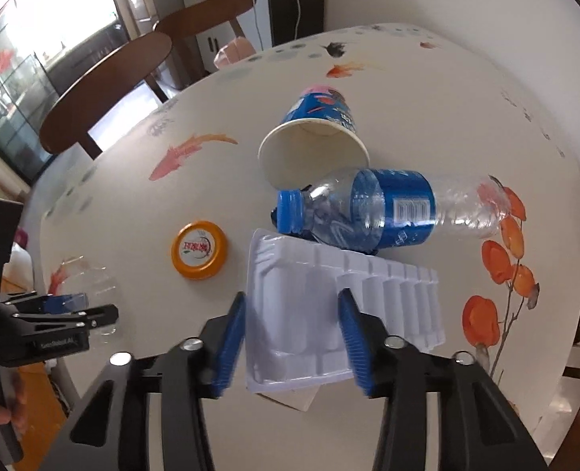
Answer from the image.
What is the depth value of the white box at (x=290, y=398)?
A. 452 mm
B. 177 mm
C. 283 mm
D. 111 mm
B

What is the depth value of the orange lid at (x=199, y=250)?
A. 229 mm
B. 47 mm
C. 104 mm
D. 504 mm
A

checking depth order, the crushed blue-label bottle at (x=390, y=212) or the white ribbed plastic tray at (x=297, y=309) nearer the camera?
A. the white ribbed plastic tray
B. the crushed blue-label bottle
A

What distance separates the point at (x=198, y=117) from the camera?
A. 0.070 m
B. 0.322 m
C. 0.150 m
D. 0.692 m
B

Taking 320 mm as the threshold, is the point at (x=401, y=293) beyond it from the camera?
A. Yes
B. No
B

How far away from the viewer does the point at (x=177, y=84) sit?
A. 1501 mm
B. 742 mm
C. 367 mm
A

